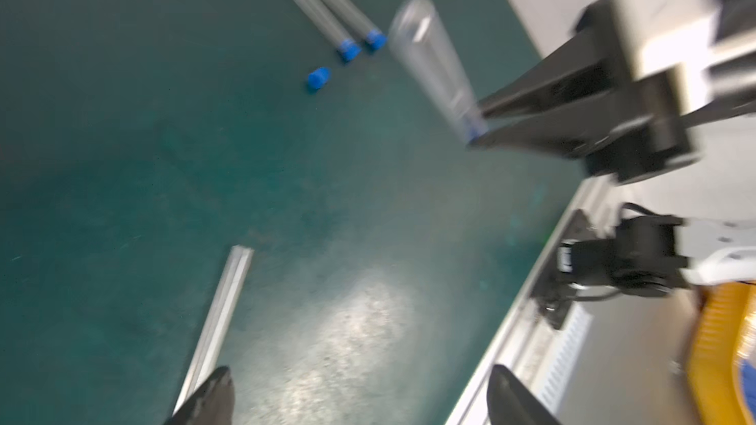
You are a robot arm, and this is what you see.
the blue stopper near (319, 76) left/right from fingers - left by 4 cm
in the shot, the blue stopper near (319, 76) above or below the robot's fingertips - above
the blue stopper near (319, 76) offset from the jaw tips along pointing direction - 32 cm
